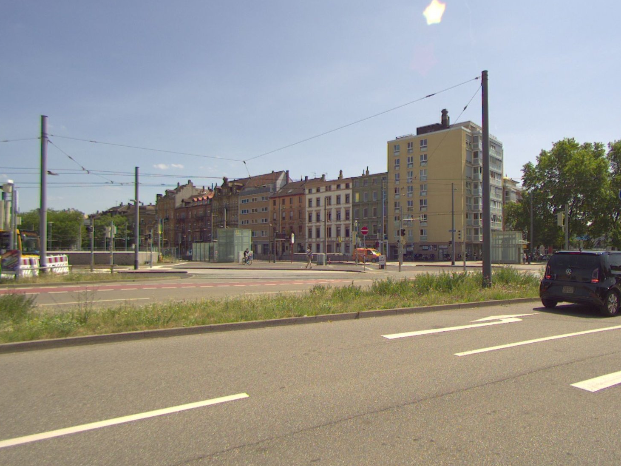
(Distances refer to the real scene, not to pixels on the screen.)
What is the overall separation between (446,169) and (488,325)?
70.8 m

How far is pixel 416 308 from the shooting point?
9.29 m

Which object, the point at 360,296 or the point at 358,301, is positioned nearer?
the point at 358,301

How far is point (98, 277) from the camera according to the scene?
1810cm

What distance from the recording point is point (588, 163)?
198 ft

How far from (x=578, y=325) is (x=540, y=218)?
68415mm

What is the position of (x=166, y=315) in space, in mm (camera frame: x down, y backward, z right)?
(1366, -7311, -2455)

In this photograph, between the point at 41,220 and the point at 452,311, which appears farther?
the point at 41,220

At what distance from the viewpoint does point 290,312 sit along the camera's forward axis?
810 centimetres

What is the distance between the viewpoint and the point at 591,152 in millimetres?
70151

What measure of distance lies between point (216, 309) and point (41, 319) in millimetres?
2969

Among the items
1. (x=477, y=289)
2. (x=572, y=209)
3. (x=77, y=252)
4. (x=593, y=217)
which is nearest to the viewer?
(x=477, y=289)

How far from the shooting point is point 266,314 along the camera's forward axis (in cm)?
800

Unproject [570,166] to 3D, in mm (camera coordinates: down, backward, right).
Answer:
(-10076, -63163, 40635)

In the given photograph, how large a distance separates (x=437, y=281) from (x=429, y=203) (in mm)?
65777

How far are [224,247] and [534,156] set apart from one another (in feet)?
187

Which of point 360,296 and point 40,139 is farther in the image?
point 40,139

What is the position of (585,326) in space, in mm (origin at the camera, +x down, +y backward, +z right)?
(1667, -7431, 5123)

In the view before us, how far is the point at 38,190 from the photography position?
1964 centimetres

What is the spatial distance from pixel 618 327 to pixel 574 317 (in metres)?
1.02

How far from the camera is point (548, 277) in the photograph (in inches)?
387

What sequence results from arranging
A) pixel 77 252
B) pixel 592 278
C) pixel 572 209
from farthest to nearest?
pixel 572 209 > pixel 77 252 > pixel 592 278

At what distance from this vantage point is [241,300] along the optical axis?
9739 mm
